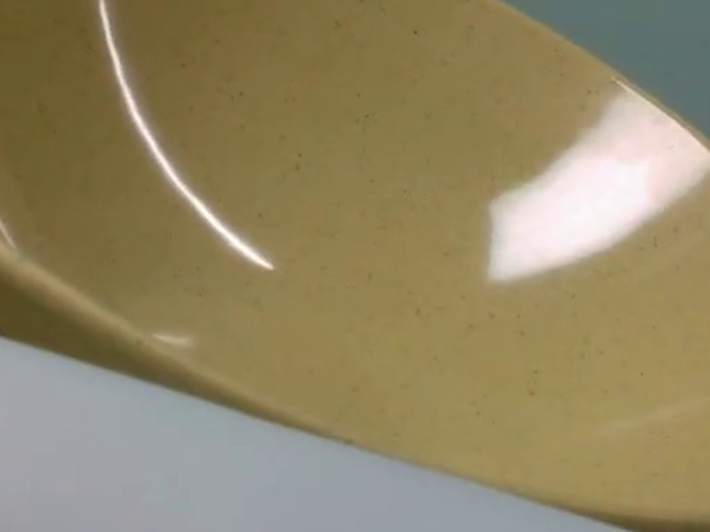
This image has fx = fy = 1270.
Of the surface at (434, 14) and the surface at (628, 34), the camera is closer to the surface at (434, 14).
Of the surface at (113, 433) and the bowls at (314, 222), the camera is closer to the surface at (113, 433).
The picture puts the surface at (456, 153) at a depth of 29.9 centimeters.
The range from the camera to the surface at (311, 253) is 29.2 centimeters.
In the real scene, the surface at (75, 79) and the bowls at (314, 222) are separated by 6.1 centimeters, point to point.
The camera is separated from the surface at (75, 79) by 27.7 centimeters.
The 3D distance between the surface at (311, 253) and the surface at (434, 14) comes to 6.3 centimeters.
